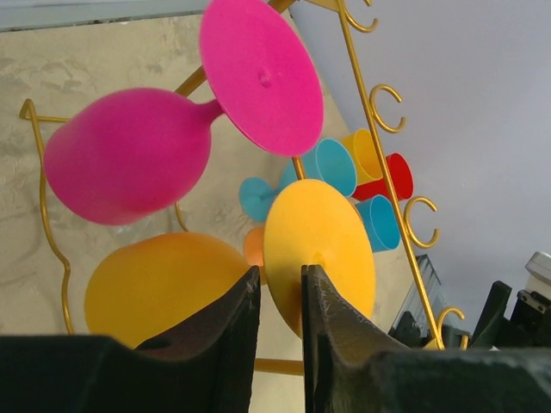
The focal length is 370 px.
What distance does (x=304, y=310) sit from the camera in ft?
0.398

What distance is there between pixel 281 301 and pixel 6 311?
1.113 feet

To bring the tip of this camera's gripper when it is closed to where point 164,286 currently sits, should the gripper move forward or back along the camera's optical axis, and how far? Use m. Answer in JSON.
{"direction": "forward", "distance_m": 0.054}

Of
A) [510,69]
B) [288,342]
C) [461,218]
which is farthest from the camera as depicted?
[461,218]

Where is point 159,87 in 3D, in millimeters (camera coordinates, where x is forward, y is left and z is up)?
(535, 161, 167)

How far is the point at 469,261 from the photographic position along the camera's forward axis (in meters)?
0.881

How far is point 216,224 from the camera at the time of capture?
0.539 m

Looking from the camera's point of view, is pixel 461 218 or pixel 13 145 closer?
pixel 13 145

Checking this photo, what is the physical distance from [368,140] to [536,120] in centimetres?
37.2

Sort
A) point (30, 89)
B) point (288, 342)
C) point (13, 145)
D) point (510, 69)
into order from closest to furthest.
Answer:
point (13, 145) < point (30, 89) < point (288, 342) < point (510, 69)

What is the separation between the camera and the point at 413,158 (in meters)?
0.849

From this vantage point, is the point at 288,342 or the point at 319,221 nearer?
the point at 319,221

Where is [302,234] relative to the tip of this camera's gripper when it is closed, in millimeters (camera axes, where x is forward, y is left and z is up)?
(4, -6, 15)

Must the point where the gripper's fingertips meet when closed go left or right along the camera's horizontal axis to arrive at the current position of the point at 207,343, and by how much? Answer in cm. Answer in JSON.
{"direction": "left", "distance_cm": 1.9}

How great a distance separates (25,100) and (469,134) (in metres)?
0.755

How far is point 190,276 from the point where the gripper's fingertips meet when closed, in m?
0.073

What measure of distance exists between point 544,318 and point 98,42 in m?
0.640

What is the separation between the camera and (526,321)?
42.4cm

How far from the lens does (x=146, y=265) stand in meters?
0.211

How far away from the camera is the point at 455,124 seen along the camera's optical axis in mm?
759

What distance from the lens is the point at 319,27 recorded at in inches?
33.32

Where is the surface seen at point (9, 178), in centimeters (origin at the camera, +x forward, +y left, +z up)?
(38.9, 26.3, 2.8)

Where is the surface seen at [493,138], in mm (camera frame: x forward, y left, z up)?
(725, -451, 141)

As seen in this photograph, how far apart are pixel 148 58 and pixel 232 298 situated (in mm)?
514

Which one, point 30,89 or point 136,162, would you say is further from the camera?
point 30,89

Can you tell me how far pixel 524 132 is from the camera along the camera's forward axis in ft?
2.258

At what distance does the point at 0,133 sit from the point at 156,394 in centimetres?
44.5
